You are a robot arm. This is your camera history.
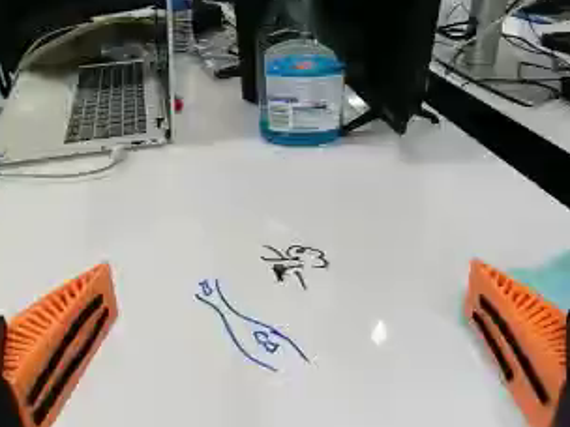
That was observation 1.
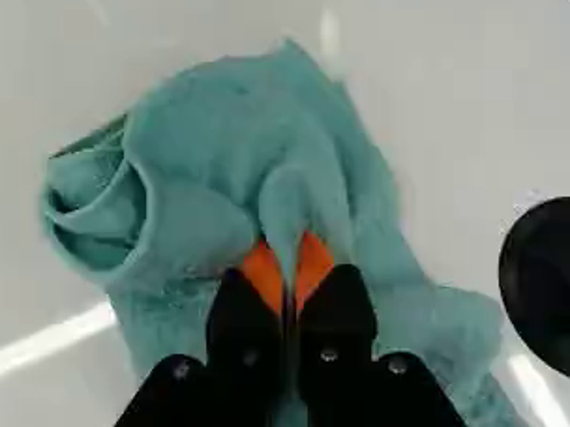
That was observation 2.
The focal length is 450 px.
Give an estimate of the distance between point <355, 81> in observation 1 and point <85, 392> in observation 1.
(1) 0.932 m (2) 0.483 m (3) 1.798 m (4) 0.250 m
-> (2) 0.483 m
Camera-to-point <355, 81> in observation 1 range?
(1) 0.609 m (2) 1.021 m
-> (1) 0.609 m
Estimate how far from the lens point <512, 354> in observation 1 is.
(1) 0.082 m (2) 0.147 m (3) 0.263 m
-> (2) 0.147 m
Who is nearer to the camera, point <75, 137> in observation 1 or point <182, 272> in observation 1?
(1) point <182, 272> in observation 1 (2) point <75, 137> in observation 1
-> (1) point <182, 272> in observation 1
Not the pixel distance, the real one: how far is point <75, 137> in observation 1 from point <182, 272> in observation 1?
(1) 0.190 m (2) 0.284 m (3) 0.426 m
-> (2) 0.284 m
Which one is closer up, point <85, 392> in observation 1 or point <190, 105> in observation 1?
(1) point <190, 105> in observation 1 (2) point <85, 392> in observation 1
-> (2) point <85, 392> in observation 1
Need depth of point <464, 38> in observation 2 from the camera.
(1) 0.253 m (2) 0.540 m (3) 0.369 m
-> (1) 0.253 m
